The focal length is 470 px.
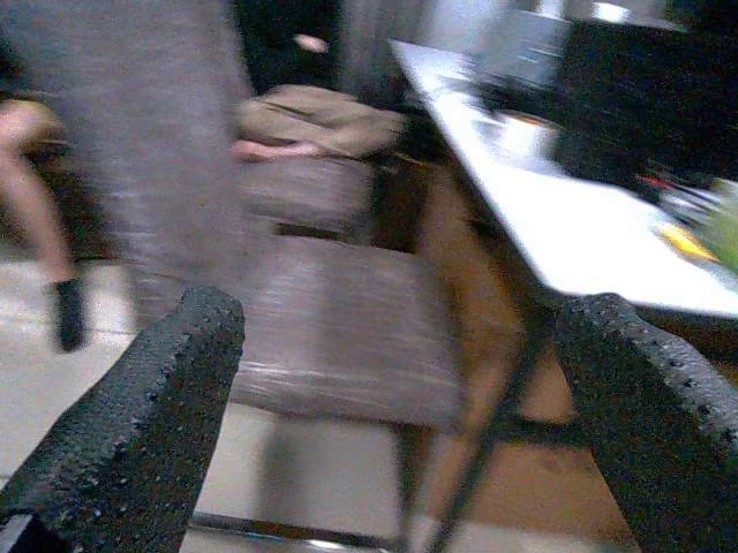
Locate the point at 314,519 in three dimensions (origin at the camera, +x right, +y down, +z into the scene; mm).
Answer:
(-100, 464, 868)

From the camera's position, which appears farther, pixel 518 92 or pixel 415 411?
pixel 518 92

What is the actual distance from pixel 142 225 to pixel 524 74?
0.812m

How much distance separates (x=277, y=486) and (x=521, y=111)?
863 millimetres

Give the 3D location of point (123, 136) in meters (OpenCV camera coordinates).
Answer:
(-0.279, -0.154, 0.532)

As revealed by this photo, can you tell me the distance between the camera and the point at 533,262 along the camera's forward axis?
1.376 ft

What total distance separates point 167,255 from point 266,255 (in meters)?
0.290

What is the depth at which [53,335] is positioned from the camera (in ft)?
3.634

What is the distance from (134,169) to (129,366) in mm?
546

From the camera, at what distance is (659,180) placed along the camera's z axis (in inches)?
25.29

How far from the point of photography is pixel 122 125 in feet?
1.747

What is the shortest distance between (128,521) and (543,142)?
755 millimetres

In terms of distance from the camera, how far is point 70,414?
0.062 metres

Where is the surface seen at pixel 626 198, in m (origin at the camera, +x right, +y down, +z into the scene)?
(0.348, -0.097, 0.623)

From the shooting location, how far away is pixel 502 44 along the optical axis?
3.251 ft

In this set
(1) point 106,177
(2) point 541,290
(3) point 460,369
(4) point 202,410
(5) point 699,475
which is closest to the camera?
(5) point 699,475

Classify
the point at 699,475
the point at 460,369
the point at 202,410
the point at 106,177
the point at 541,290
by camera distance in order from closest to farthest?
the point at 699,475 → the point at 202,410 → the point at 541,290 → the point at 106,177 → the point at 460,369

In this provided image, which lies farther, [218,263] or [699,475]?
[218,263]

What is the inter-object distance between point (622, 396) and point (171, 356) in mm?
75

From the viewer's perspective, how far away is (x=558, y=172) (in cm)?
67.6

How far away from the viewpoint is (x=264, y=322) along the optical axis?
27.89 inches

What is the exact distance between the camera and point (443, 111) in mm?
843
